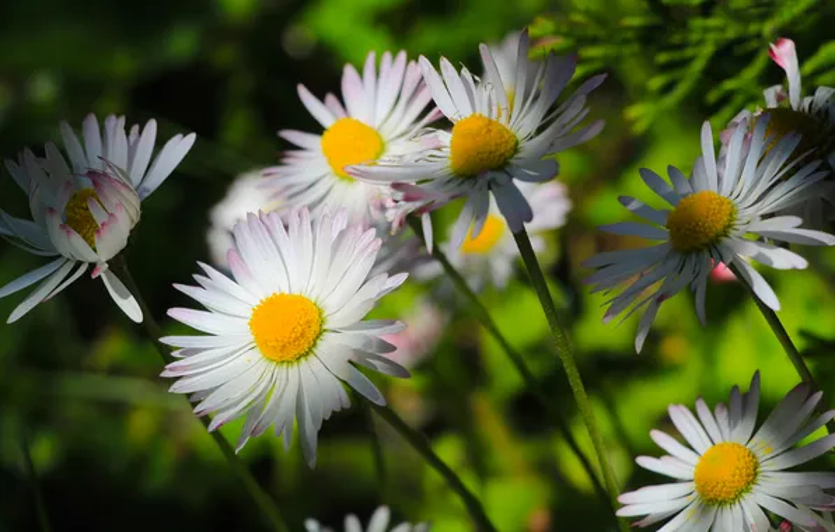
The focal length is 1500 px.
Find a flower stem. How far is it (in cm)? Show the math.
Pixel: (519, 364)
Edges: (412, 219), (614, 507)
Span in pixels = sqrt((614 - 412)^2 + (507 - 219)^2) = 352 px
Actual span: about 3.9 cm
Distance = focal length * actual span / span in pixels = 1500 * 3.9 / 352 = 16.6 cm
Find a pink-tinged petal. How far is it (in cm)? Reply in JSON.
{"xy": [789, 66], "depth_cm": 15.3}
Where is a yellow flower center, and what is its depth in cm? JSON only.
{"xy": [286, 326], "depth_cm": 15.0}
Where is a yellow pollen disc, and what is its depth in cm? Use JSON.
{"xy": [701, 221], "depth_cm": 14.4}
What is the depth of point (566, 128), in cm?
13.9
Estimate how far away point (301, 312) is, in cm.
15.1
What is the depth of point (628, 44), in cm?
19.0
